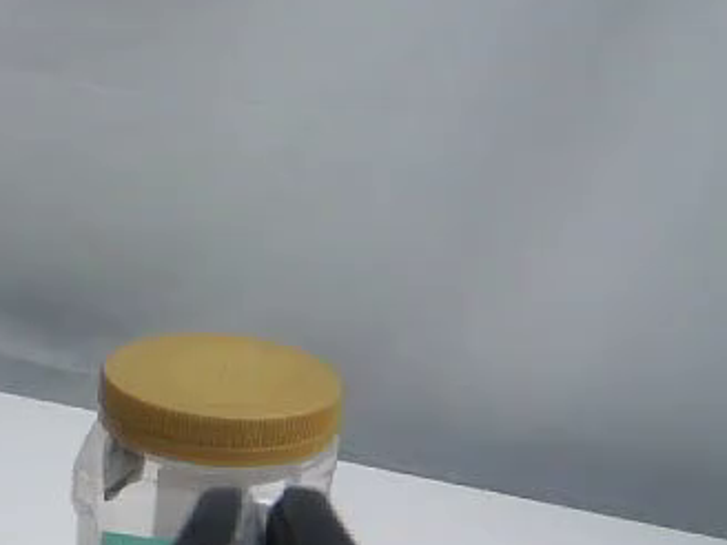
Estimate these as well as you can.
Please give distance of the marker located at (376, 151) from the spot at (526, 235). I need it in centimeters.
No marker in view.
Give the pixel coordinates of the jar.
(202, 466)
